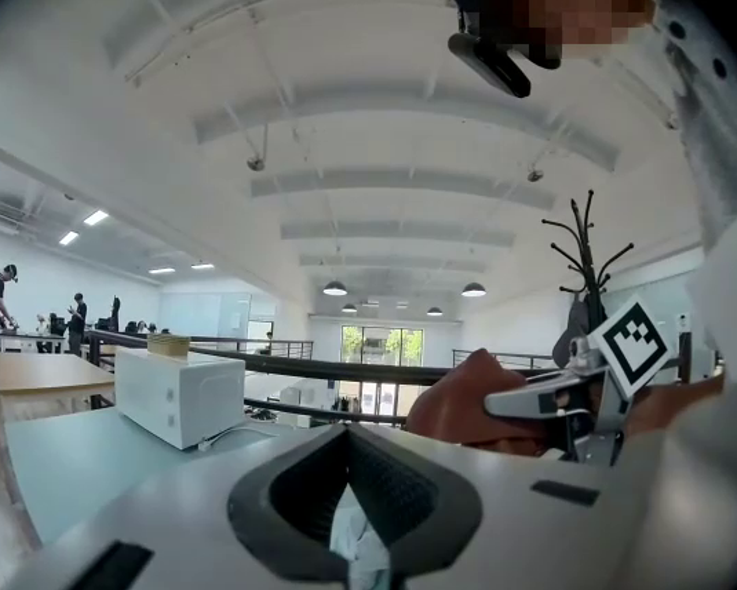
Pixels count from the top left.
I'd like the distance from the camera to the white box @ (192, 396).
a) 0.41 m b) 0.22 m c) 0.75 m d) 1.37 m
a) 0.41 m
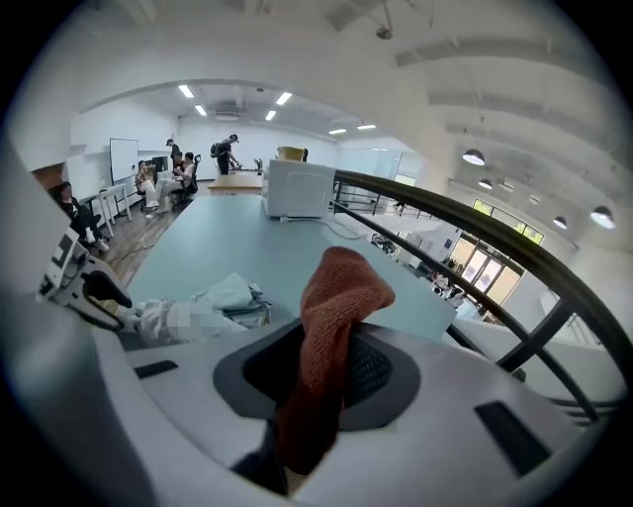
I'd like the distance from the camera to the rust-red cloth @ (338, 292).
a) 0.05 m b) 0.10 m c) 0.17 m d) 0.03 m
b) 0.10 m
